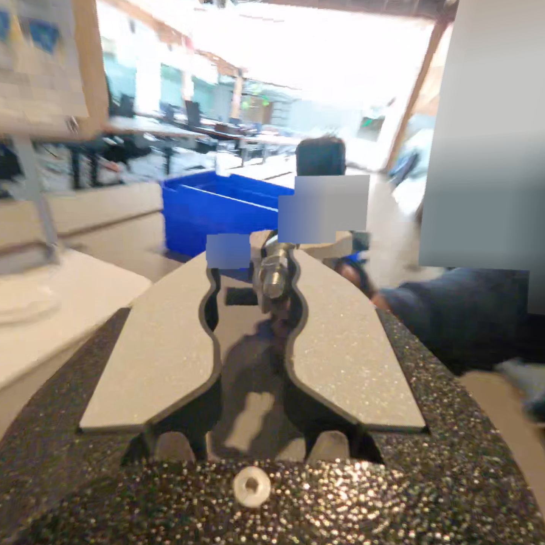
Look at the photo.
Input: Check whether the distance from the camera to the spot at pixel [396, 260] exceeds 53 centimetres. Write 1 for yes and 0 for no.
Output: 1
Input: Figure out whether the spot at pixel [290, 372] or the spot at pixel [92, 18] is nearer the camera.
Output: The spot at pixel [290, 372]
Input: please estimate depth for the spot at pixel [21, 321]
I need it in centimeters.
Output: Around 24.6 centimetres
Input: Give me the range from the camera to the spot at pixel [206, 398]. I need it in centimeters.
Output: Around 6.8 centimetres
Input: In this picture, how far from the camera is the spot at pixel [442, 282] (centimeters)?
Output: Around 35.0 centimetres
Input: what depth is the spot at pixel [405, 296] at
I need it in centimeters.
Output: Around 32.6 centimetres
